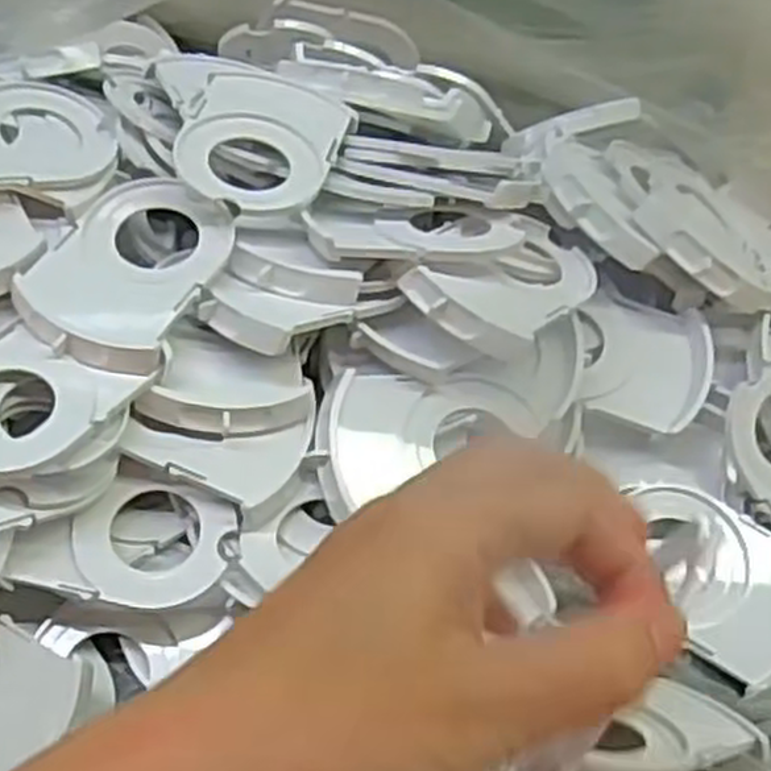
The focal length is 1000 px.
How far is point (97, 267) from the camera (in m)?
0.341
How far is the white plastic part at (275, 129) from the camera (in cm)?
36.6
